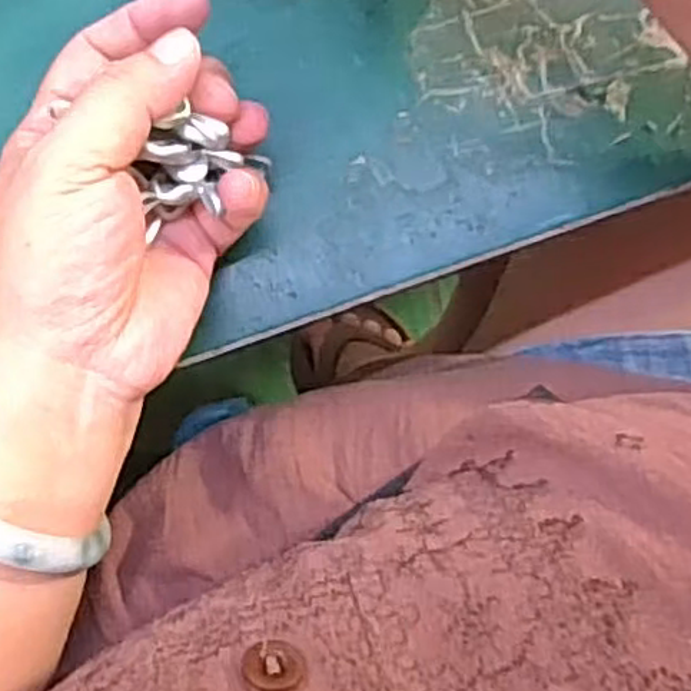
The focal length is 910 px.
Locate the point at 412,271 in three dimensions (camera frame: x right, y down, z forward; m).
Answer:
(0.020, -0.026, 0.315)

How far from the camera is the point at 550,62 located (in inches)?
12.51

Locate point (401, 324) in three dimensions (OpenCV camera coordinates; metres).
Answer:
(0.045, -0.022, 0.848)

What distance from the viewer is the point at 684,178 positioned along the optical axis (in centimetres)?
32.1

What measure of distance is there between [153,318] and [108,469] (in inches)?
1.82

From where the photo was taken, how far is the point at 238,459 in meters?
0.307

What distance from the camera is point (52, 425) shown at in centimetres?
24.0

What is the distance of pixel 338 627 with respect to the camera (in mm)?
195

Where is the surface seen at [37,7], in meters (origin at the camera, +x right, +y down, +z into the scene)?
(-0.113, -0.124, 0.312)

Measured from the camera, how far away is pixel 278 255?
0.312 metres

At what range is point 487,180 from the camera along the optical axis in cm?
31.6

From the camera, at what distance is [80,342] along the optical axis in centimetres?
23.7

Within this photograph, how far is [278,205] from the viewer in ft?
1.026

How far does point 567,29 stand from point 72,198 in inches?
7.28

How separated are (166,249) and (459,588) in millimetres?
138

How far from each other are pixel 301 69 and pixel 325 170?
3.8cm
